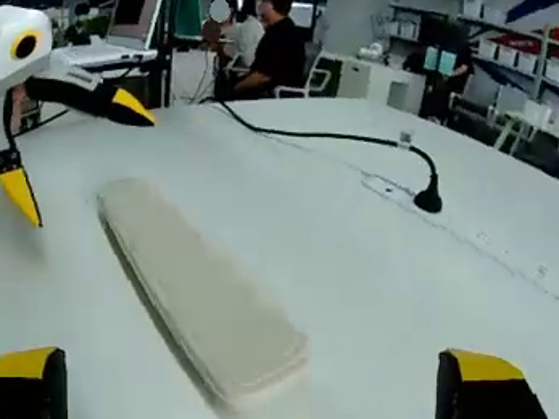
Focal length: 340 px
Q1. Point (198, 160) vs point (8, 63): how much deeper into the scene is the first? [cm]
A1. 24.4 cm

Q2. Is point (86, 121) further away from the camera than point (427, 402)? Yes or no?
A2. Yes

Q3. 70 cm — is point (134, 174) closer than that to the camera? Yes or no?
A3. Yes

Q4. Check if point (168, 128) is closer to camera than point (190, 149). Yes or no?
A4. No

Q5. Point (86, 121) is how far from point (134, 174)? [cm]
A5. 27.8 cm

